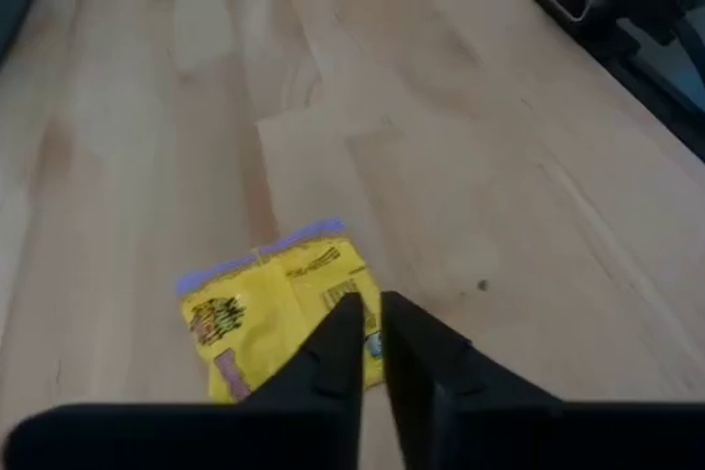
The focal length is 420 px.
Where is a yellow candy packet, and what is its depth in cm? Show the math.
Position in the image: (259, 300)
Endpoints: (199, 352), (378, 292)
Size in the image = √((378 − 199)² + (352 − 292)²) = 189 px
True size ≈ 7.7 cm
Depth = focal length × true size ÷ size in the image = 420 × 7.7 ÷ 189 = 17.1 cm
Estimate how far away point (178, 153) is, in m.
0.248
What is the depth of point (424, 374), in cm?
6.7
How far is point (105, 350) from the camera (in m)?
0.186
